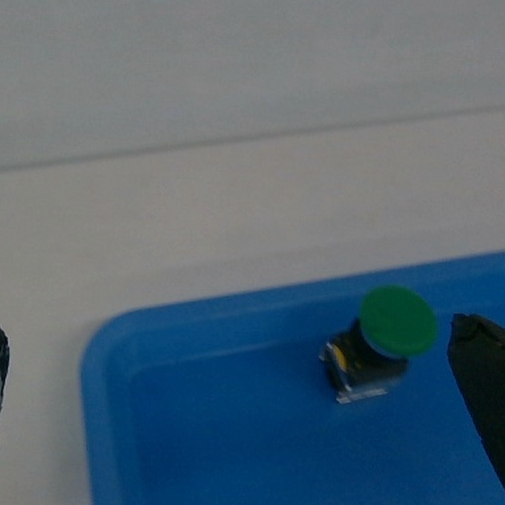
Would a 0.083 m slot accommodate the green button widthwise? Answer yes or no.
Yes
The shallow blue tray is how far from the camera in m? Round it. Number only.
0.29
How far is the green button from where the picture was taken in m? Round it. Number only.
0.26
